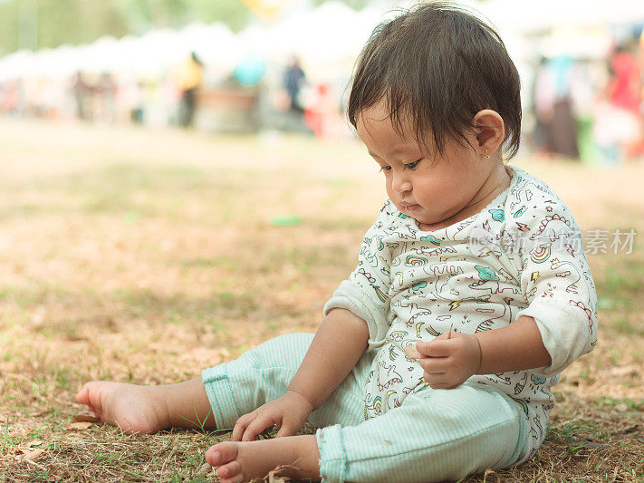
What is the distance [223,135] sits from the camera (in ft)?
54.8

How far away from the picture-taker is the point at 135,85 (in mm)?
24052

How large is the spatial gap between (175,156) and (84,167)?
2062 mm

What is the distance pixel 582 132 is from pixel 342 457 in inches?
408

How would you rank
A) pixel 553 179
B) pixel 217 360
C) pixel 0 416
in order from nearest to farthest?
1. pixel 0 416
2. pixel 217 360
3. pixel 553 179

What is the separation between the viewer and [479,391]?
1.61m

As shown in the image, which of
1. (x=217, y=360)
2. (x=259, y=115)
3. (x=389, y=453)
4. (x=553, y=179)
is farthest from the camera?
(x=259, y=115)

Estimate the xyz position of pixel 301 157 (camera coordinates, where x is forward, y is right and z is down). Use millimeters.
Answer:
(11348, -310, -1251)

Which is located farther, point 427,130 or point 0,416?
point 0,416

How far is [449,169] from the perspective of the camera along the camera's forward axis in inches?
67.5

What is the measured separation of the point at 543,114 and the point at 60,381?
10160 mm

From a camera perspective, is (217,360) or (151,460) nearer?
(151,460)

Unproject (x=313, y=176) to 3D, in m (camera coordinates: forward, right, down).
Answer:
(8.60, -0.09, -0.73)

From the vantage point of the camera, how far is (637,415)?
2193 millimetres

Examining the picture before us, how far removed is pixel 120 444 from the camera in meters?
1.79

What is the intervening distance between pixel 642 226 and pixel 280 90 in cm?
1239

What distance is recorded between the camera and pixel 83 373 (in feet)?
7.89

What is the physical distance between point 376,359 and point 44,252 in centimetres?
295

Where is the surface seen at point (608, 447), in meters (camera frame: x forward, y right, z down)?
(1.91, 0.71, 0.51)

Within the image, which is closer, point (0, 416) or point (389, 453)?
point (389, 453)

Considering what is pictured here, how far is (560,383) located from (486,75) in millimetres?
1244

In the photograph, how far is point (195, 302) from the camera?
3.36 meters

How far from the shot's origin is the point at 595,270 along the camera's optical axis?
4.11 metres
